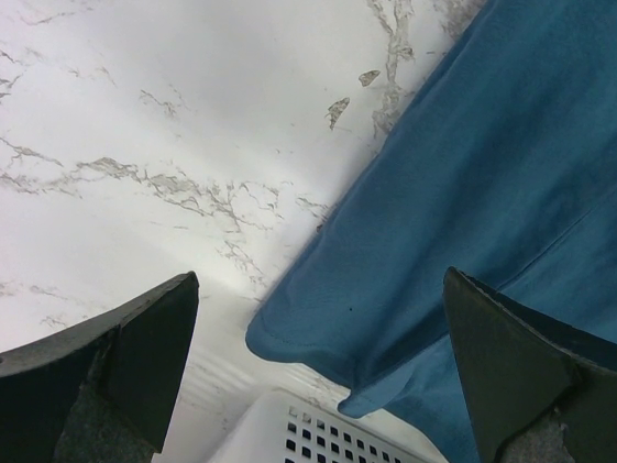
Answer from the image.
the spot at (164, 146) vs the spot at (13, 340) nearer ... The spot at (164, 146)
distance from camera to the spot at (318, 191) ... 22 centimetres
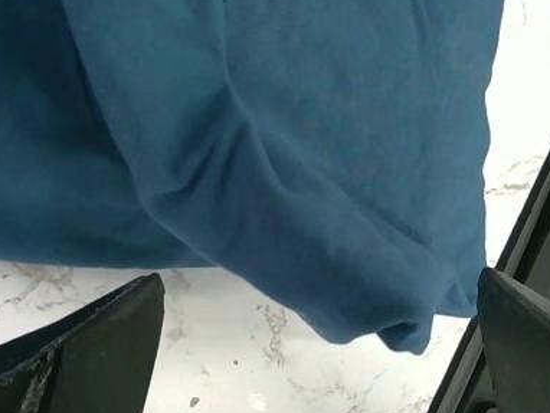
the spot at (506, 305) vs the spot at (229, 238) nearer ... The spot at (506, 305)
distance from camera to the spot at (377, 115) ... 22 centimetres
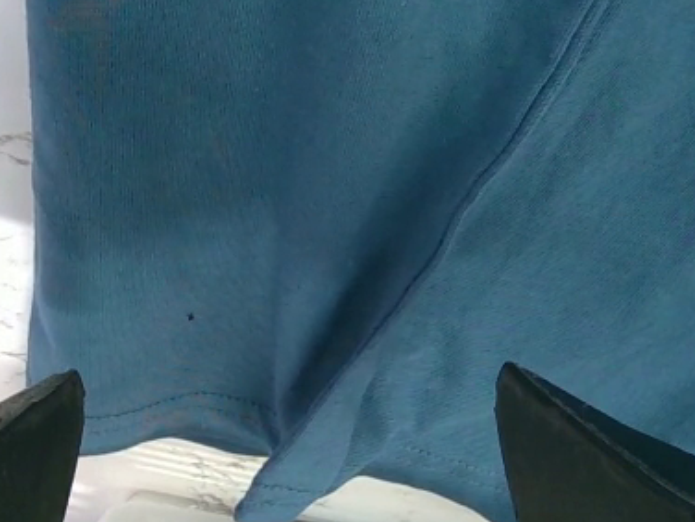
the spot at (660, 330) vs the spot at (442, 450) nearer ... The spot at (660, 330)
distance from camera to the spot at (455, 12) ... 13 centimetres
